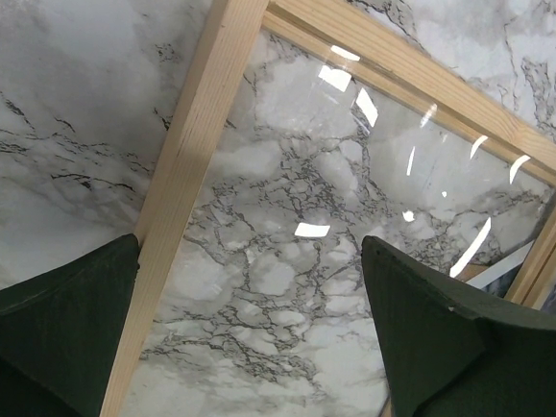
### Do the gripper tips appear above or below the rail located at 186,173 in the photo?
In the photo, the gripper tips are below the rail located at 186,173.

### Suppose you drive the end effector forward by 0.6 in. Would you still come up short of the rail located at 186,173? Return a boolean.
true

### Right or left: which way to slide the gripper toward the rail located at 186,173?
For the rail located at 186,173, it's left.

